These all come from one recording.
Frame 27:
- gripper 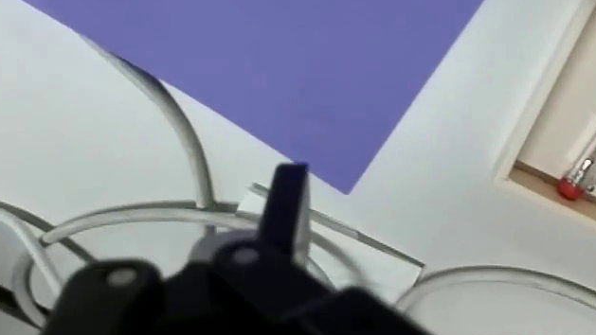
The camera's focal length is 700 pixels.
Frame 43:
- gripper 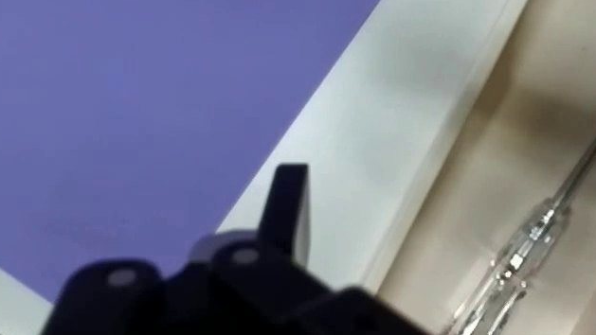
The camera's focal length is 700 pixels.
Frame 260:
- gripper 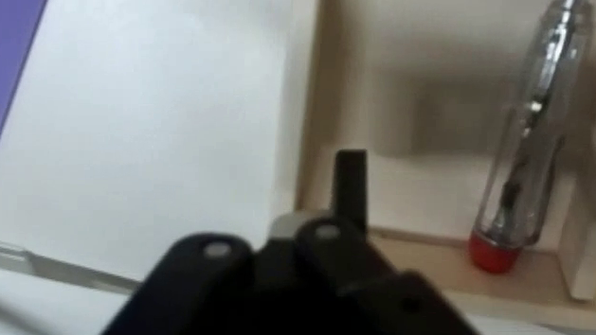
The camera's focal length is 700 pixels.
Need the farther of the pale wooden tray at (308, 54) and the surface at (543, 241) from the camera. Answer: the surface at (543, 241)
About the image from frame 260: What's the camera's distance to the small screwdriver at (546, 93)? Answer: 8in
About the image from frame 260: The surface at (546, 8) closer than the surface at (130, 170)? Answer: yep
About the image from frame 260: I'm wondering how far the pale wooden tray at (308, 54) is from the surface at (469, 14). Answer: 2in
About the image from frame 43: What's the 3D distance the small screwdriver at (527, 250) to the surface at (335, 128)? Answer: 4in
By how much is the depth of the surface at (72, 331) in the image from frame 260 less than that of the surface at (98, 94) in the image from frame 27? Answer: 9in
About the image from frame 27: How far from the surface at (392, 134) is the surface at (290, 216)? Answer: 12in
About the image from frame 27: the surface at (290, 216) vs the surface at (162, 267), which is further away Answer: the surface at (162, 267)
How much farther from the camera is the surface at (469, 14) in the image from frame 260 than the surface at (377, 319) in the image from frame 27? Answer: 4in
